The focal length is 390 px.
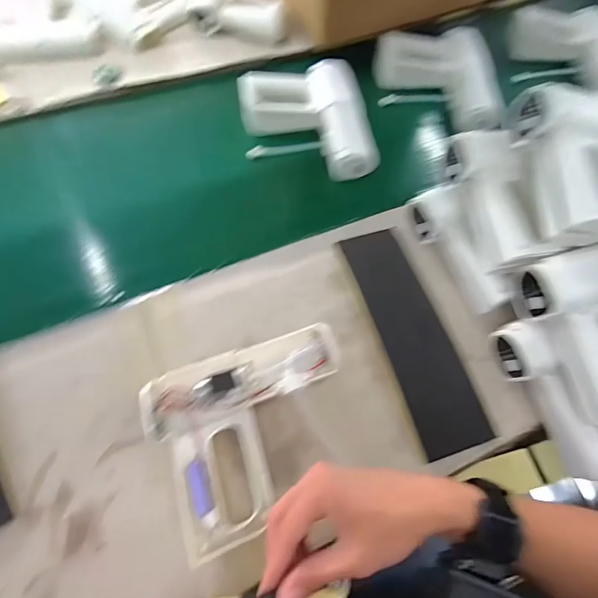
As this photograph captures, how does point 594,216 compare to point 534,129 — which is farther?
point 534,129

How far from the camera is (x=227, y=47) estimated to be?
2.435 ft

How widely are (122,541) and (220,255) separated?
1.616ft

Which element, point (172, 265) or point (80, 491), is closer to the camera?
point (80, 491)

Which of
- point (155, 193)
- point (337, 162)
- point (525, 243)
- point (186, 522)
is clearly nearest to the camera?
point (186, 522)

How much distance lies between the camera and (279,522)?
287 millimetres

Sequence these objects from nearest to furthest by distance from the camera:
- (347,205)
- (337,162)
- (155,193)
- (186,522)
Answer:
(186,522) → (337,162) → (155,193) → (347,205)

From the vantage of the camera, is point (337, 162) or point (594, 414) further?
point (337, 162)

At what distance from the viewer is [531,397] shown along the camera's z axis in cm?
46.3

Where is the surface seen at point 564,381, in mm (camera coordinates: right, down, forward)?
(295, 91, 430)

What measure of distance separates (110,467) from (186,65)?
2.270 feet

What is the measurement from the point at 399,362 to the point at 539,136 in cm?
32.0

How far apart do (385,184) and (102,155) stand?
51.8 centimetres

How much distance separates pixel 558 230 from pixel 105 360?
0.523 meters

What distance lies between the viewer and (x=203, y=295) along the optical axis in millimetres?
510

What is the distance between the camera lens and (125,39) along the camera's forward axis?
69.8 cm

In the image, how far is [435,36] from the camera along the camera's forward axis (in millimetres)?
707

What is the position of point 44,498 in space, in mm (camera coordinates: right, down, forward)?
(-261, 205, 397)

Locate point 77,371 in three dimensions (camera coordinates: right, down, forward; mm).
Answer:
(-251, 82, 439)

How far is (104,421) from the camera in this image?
0.428 m

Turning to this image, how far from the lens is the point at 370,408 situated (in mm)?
452

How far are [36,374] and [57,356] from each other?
0.087 feet

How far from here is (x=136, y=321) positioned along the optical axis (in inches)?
18.68
